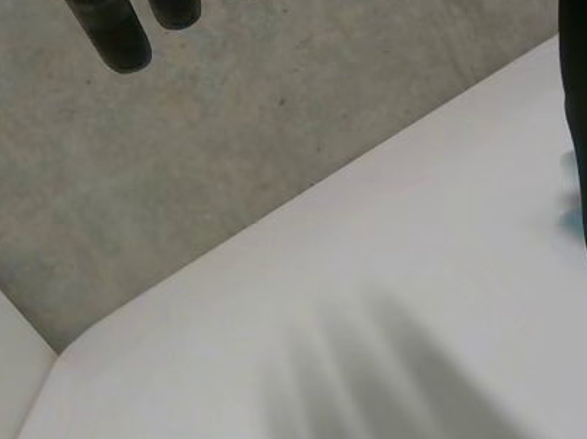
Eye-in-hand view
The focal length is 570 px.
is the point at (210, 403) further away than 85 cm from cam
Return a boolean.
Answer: False
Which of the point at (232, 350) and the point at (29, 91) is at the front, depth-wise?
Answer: point at (232, 350)
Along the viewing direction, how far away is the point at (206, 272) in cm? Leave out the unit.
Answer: 59.4
